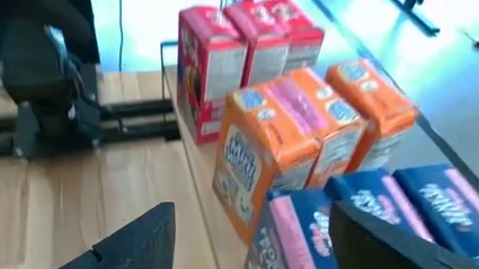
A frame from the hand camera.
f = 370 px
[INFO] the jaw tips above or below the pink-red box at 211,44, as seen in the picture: Below.
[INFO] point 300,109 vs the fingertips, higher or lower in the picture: Higher.
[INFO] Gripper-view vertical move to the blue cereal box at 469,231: Down.
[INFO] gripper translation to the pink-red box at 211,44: Left by 2 centimetres, up by 3 centimetres, forward by 24 centimetres.
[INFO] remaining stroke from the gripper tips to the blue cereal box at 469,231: 8 centimetres.
